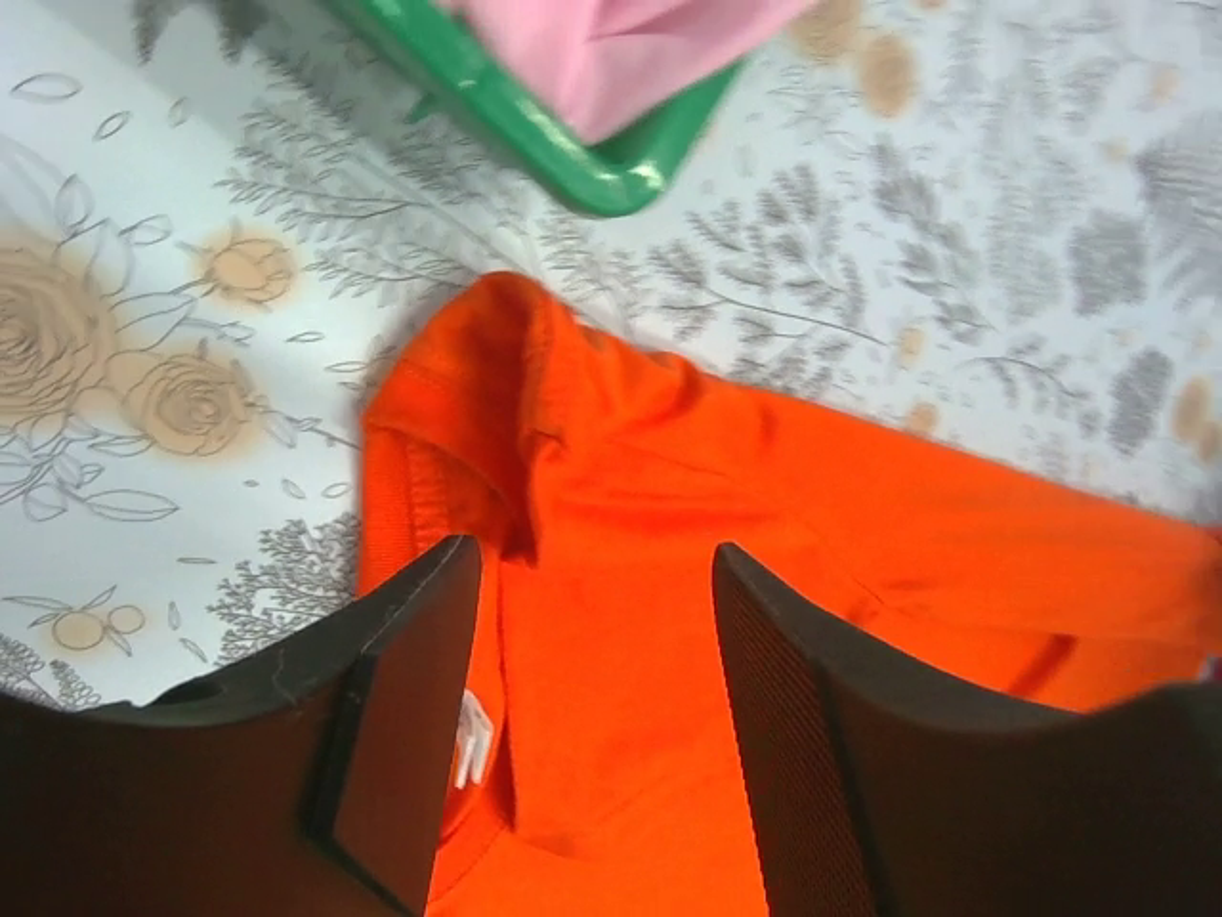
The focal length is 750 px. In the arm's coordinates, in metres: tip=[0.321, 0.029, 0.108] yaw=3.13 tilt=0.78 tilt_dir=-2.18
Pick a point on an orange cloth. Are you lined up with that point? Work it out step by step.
Orange cloth: pixel (600, 463)
Where the gripper would land if lowered vertically: (446, 459)
Gap right in the picture: about 0.039 m
Gap up in the picture: about 0.000 m
Picture right, in the arm's axes = (cos(yaw), sin(yaw)) = (cos(3.13), sin(3.13)) = (-1.000, 0.012)
Picture up, in the arm's axes = (-sin(yaw), cos(yaw)) = (-0.012, -1.000)
Move = gap right * picture right + gap up * picture up = 0.039 * (-1.000, 0.012) + 0.000 * (-0.012, -1.000) = (-0.039, 0.000) m
Target = tip + move = (0.321, 0.029) + (-0.039, 0.000) = (0.282, 0.029) m
Distance to move = sqrt((-0.039)^2 + 0.000^2) = 0.039 m
Lined up (within 0.02 m)? 0.039 >= 0.02, so no
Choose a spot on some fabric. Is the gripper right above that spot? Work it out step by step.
Fabric: pixel (600, 58)
Where the gripper would land if lowered vertically: (446, 459)
Gap right in the picture: about 0.028 m
Gap up in the picture: about 0.104 m
Picture right, in the arm's axes = (cos(yaw), sin(yaw)) = (cos(3.13), sin(3.13)) = (-1.000, 0.012)
Picture up, in the arm's axes = (-sin(yaw), cos(yaw)) = (-0.012, -1.000)
Move = gap right * picture right + gap up * picture up = 0.028 * (-1.000, 0.012) + 0.104 * (-0.012, -1.000) = (-0.029, -0.104) m
Target = tip + move = (0.321, 0.029) + (-0.029, -0.104) = (0.292, -0.075) m
Distance to move = sqrt((-0.029)^2 + (-0.104)^2) = 0.108 m
Lined up (within 0.02 m)? 0.108 >= 0.02, so no
